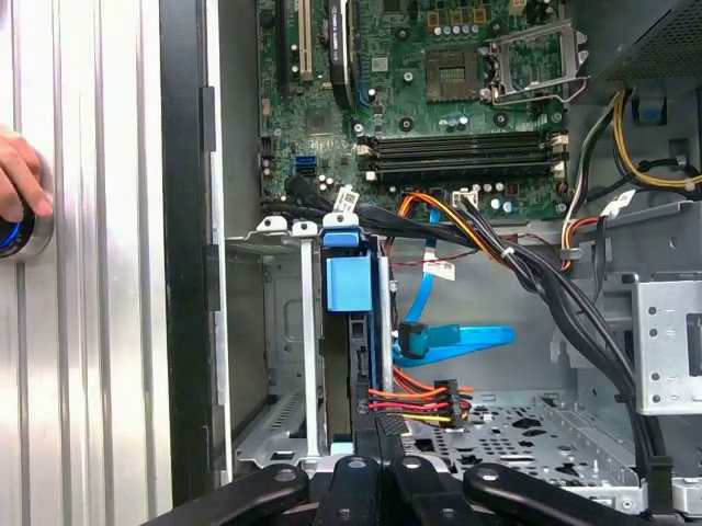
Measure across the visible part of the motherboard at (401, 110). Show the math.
True span ~ 24.4 cm
Endpoints: (260, 110), (565, 110)
Span in pixels = 565 - 260 = 305 px
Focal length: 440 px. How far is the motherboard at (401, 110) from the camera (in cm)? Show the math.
Depth = focal length * true span / span in pixels = 440 * 24.4 / 305 = 35.2 cm
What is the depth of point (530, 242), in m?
0.347
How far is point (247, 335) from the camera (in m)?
0.316
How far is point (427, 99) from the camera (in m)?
0.348
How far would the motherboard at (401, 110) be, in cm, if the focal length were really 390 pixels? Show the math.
Depth = focal length * true span / span in pixels = 390 * 24.4 / 305 = 31.2 cm
